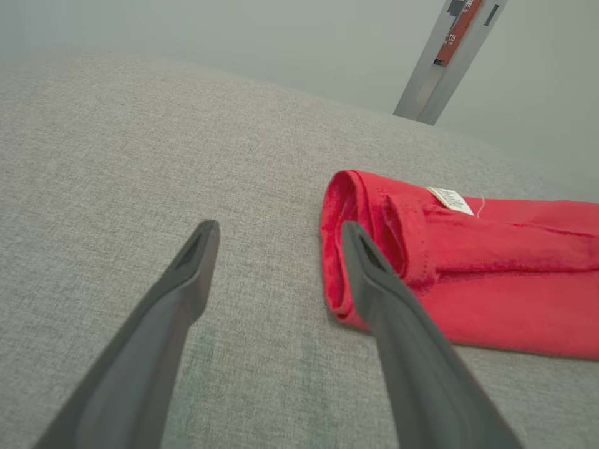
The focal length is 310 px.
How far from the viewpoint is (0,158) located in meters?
0.174

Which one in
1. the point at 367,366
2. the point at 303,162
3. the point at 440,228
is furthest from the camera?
the point at 303,162

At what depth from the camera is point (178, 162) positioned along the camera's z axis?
0.684 ft

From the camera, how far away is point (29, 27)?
563 millimetres

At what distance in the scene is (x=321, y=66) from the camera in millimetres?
615

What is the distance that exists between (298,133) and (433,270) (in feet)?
0.560

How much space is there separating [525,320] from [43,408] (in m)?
0.231

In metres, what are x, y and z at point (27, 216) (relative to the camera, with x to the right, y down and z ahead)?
(-0.150, -0.004, 0.152)

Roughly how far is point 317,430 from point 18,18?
2.976 ft

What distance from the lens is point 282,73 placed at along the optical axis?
627 millimetres

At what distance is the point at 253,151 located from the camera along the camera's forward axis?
23.7 centimetres

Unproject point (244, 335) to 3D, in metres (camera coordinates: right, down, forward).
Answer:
(-0.025, 0.052, 0.142)

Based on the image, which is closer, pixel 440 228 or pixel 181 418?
pixel 181 418

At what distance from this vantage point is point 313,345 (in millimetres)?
147

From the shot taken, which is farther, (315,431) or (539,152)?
(539,152)

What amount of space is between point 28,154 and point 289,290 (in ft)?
0.636

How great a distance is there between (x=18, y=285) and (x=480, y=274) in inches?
9.83

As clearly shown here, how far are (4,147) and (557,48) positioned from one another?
32.98 inches

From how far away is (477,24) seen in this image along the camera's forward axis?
55.7 cm

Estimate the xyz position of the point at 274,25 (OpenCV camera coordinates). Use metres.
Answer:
(-0.046, -0.386, 0.565)

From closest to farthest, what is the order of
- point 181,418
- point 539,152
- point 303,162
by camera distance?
point 181,418 → point 303,162 → point 539,152

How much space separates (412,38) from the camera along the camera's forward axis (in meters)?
0.577

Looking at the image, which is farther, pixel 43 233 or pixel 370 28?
pixel 370 28
